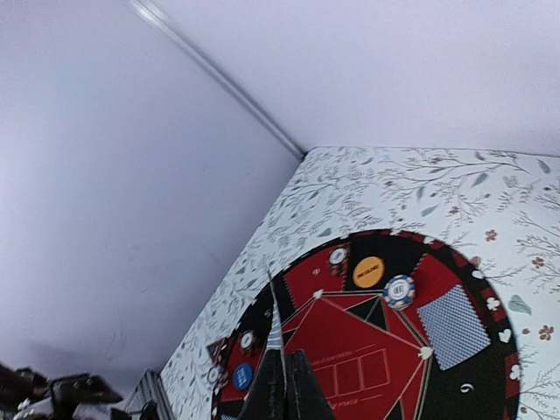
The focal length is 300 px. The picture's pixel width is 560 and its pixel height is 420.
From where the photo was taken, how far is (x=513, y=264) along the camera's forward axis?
0.871 ft

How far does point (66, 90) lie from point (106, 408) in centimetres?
59.8

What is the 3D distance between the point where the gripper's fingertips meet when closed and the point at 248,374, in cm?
41.5

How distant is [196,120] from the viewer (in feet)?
2.15

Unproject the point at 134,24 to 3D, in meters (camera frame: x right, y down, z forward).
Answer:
(-0.335, -0.417, 0.533)

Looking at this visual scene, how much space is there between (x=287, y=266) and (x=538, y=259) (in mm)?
413

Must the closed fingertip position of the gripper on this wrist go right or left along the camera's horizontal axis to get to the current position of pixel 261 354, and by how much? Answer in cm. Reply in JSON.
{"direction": "left", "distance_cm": 3.5}

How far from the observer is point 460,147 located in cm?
41.6

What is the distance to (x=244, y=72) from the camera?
614 mm

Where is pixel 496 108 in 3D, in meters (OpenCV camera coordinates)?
(0.282, -0.131, 0.306)

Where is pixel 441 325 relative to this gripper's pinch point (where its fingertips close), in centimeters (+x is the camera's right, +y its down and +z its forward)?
(18.1, 8.1, 19.6)

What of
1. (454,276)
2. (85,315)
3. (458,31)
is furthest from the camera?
(85,315)

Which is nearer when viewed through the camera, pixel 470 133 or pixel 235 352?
pixel 470 133

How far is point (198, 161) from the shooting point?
675mm

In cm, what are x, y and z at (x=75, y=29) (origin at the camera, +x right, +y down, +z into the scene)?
(-45.4, -39.6, 46.6)

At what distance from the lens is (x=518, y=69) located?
0.778ft

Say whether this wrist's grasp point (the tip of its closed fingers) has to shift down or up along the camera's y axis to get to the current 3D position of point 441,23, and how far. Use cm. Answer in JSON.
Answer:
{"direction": "up", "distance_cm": 26.3}

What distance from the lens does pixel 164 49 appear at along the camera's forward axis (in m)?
0.58

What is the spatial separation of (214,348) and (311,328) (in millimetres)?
229

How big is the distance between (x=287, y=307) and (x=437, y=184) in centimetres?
31.4

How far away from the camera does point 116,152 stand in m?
0.58

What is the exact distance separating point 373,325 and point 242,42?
540 millimetres

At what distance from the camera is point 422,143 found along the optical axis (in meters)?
0.48

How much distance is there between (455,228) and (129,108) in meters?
0.65

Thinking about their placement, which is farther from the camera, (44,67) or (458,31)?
(44,67)

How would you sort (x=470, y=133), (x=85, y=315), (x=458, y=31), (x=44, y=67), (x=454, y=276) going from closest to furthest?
(x=458, y=31) < (x=454, y=276) < (x=470, y=133) < (x=44, y=67) < (x=85, y=315)

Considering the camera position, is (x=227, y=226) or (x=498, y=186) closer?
(x=498, y=186)
